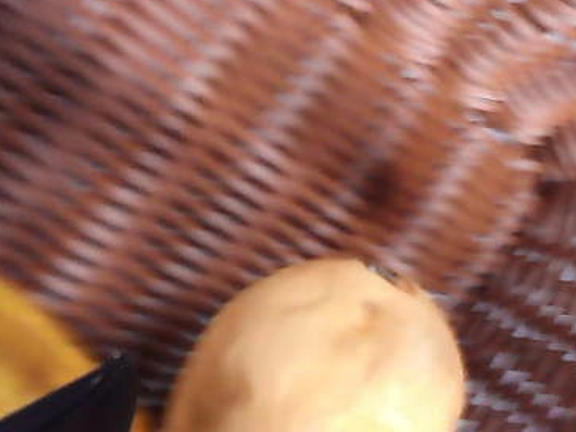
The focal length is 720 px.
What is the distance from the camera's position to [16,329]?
0.595ft

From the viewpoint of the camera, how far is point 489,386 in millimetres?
213

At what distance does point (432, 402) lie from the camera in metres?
0.151

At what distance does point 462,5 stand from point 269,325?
0.107m

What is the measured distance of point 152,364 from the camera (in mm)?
212

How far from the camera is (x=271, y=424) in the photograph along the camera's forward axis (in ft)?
0.492

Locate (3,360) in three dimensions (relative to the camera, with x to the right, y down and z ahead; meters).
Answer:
(-0.064, 0.033, 0.173)

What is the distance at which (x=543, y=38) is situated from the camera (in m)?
0.195

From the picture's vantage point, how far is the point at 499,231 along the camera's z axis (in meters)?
0.223

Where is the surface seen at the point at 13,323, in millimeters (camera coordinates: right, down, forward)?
(-65, 26, 182)

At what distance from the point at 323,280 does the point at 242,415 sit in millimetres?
34

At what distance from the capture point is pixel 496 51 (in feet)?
0.665

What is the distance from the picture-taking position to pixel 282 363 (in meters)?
0.153

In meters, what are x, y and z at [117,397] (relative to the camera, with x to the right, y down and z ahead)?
(-0.026, 0.028, 0.113)
